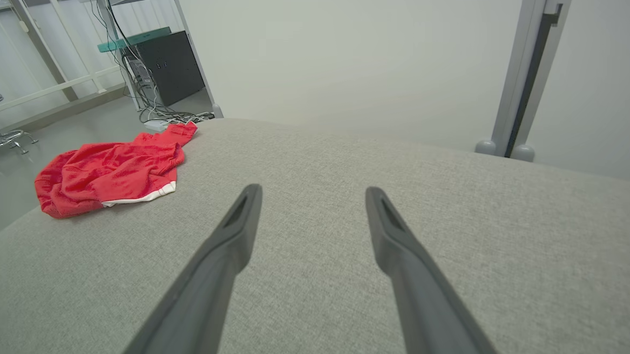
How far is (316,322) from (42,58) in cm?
350.4

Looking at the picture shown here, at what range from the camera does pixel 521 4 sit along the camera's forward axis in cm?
41.7

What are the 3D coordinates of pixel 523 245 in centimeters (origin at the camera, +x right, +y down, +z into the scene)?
(16.4, 5.4, 20.2)

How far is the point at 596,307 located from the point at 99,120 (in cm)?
287.1

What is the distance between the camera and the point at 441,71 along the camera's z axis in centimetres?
54.1

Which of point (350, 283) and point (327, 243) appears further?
point (327, 243)

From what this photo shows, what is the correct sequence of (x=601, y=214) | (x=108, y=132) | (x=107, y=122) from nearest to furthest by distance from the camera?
1. (x=601, y=214)
2. (x=108, y=132)
3. (x=107, y=122)

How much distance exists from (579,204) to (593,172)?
1.223 ft

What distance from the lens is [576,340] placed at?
14.4 centimetres

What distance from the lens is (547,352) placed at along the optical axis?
14.3cm

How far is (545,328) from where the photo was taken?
0.500 ft

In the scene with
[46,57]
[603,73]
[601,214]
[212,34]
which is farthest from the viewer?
[46,57]

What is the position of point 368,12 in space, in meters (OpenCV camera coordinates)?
(0.114, -0.354, 0.562)

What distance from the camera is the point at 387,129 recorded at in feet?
2.251

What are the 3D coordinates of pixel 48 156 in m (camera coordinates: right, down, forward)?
(-1.828, -0.143, 1.743)

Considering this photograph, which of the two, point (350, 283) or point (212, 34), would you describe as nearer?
point (350, 283)

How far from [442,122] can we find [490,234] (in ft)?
1.451

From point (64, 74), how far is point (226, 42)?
270.2cm

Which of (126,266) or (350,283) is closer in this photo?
(350,283)

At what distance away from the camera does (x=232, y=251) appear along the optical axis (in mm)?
77

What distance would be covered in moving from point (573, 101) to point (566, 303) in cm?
45.9

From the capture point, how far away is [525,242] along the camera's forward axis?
0.205 m

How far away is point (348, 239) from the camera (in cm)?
23.3
